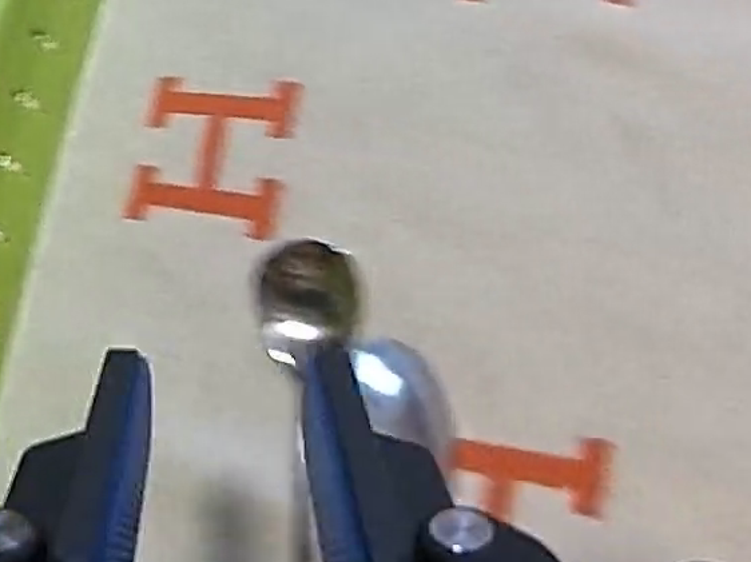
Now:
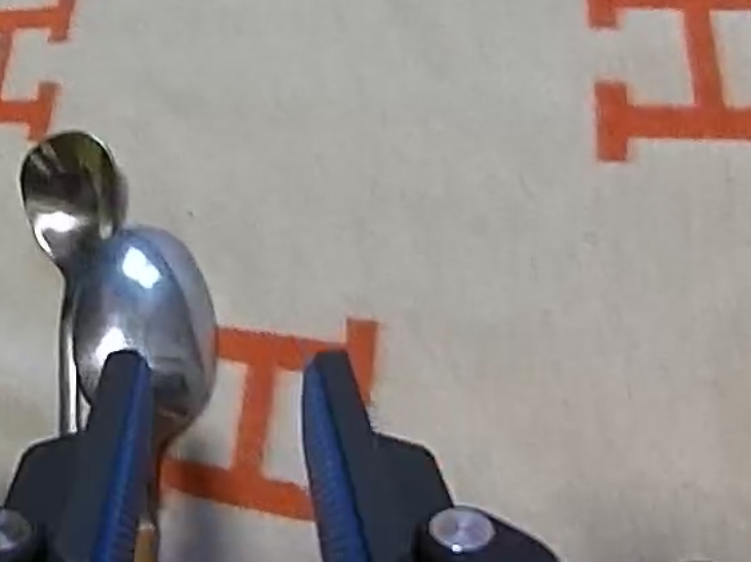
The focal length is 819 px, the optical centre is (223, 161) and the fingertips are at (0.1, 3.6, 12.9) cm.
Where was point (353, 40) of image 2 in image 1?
[585, 171]
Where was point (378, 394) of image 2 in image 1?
[606, 507]
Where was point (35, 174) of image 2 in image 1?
[285, 284]
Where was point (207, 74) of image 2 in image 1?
[441, 189]
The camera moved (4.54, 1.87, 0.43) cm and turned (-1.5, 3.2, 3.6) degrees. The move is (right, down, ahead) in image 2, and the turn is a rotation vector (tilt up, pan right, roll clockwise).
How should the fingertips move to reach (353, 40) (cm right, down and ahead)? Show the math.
Same point in image 1: (585, 171)
Lens distortion: too large to triangulate
Depth by eye ≈ 17.5 cm
Right of the camera = (x − centre x) × depth ÷ focal length = (353 − 223) × 17.5 ÷ 819 = 2.8 cm
Down from the camera = (y − centre y) × depth ÷ focal length = (40 − 161) × 17.5 ÷ 819 = -2.6 cm
Offset = (right, down, depth) − fingertips = (2.8, -2.6, 17.5) − (0.1, 3.6, 12.9) = (2.7, -6.2, 4.6) cm
Between the fingers? no
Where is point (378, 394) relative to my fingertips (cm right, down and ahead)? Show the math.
Same point in image 1: (606, 507)
Lens distortion: too large to triangulate
Depth by eye ≈ 14.6 cm
Right of the camera ≈ 2.9 cm
Down from the camera ≈ 4.3 cm
Offset = (right, down, depth) − fingertips = (2.9, 4.3, 14.6) − (0.1, 3.6, 12.9) = (2.8, 0.7, 1.7) cm
Between the fingers? maybe
